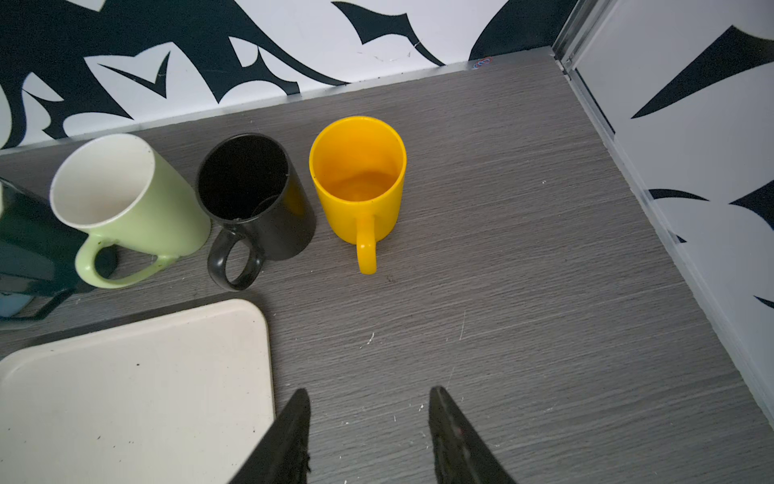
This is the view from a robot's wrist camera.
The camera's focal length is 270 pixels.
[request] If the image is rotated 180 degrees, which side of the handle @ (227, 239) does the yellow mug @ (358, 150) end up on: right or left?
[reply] Left.
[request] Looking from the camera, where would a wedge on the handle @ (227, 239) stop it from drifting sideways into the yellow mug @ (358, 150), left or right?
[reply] Right.
